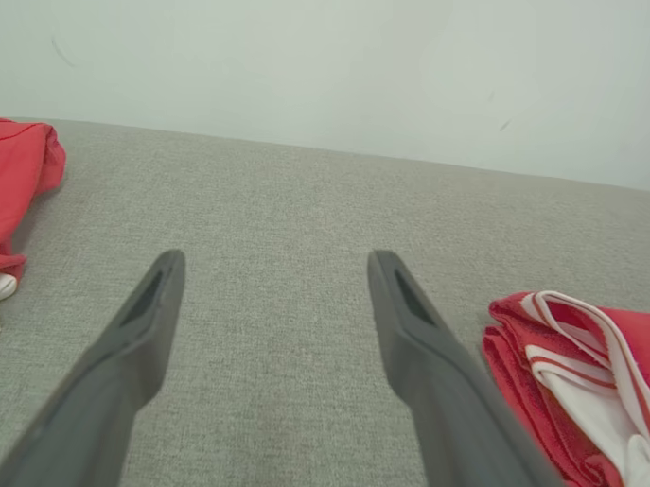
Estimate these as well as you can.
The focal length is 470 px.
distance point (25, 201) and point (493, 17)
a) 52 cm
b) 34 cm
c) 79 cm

a) 52 cm

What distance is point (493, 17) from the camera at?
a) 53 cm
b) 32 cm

a) 53 cm

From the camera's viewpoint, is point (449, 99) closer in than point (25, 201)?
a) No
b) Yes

a) No

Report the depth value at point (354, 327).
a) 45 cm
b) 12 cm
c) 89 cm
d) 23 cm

d) 23 cm

